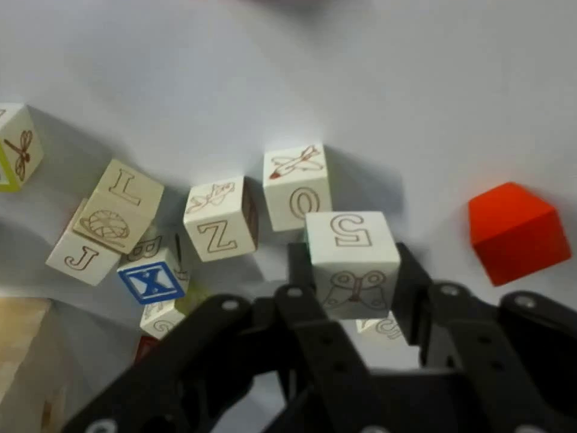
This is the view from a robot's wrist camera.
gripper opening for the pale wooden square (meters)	0.030
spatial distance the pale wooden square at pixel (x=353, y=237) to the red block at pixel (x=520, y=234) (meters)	0.107
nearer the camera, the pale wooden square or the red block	pale wooden square
